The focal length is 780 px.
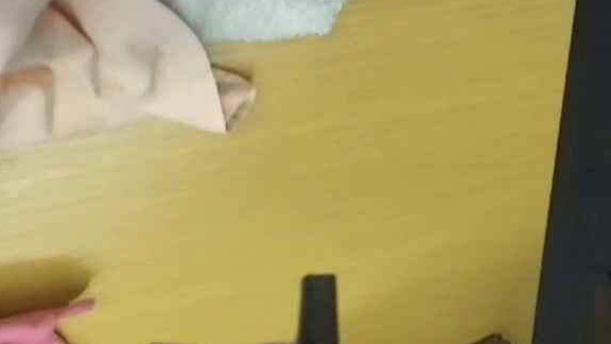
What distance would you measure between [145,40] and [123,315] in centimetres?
19.9

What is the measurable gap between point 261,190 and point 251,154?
0.086ft

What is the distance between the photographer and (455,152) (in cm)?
51.2

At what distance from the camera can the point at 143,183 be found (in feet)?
1.52

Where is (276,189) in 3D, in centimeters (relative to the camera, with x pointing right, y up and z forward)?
(-1.8, -1.1, 48.9)

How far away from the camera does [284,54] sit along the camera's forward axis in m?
0.45

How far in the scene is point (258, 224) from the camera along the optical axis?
19.55 inches

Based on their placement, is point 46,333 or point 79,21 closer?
point 79,21

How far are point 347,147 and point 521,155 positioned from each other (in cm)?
12.7

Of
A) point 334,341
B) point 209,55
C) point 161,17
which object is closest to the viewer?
point 334,341

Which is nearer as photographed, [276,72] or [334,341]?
[334,341]

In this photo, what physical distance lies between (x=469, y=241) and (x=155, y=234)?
22.1 centimetres

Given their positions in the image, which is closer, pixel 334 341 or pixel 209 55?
pixel 334 341

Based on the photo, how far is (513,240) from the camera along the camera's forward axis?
0.56m

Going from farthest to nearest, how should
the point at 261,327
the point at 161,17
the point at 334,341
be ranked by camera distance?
the point at 261,327 > the point at 161,17 > the point at 334,341

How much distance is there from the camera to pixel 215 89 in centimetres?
41.6

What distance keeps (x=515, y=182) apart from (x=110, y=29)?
29.9 centimetres

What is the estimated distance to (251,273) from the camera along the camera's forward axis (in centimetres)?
51.2

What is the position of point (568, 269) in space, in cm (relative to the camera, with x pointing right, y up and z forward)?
(51.8, -19.1, 150.3)

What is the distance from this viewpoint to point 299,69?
0.46 m

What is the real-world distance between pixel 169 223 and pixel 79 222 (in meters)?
0.05

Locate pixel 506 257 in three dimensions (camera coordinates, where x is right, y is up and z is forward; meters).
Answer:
(0.149, -0.063, 0.567)

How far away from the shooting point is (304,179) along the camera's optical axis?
0.49 metres
